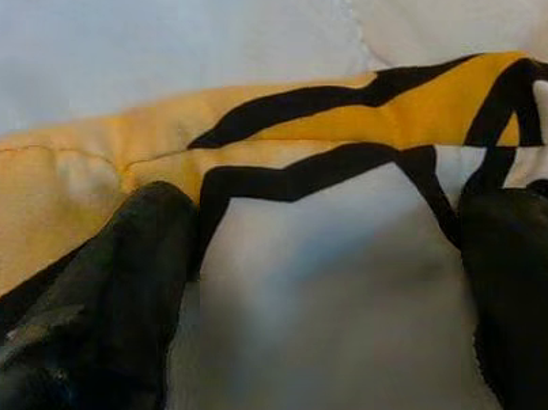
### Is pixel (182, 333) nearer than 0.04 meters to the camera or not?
No

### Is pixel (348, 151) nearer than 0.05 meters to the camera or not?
No

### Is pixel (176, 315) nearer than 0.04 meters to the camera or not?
No

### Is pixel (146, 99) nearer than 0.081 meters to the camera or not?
No

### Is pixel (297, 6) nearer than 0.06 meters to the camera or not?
No

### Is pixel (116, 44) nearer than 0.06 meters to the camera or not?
No

